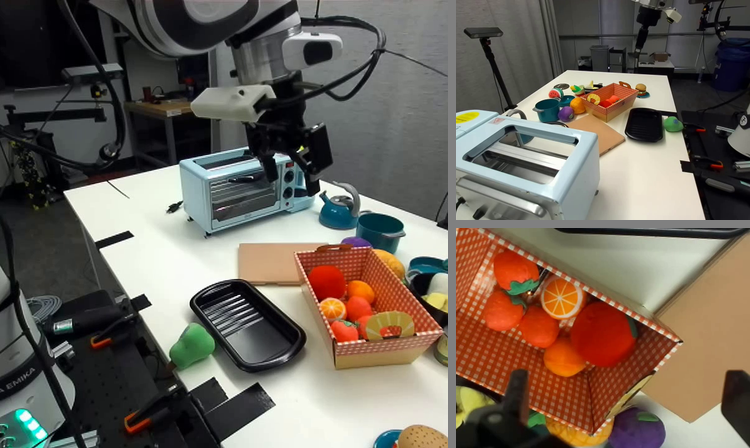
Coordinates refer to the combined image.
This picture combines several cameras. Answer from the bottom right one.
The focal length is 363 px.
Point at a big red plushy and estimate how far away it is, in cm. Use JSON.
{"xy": [602, 335], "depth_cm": 42.3}
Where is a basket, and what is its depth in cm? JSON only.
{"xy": [485, 349], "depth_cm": 48.4}
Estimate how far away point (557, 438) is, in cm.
9.8
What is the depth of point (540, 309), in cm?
46.5
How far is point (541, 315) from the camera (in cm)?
46.0
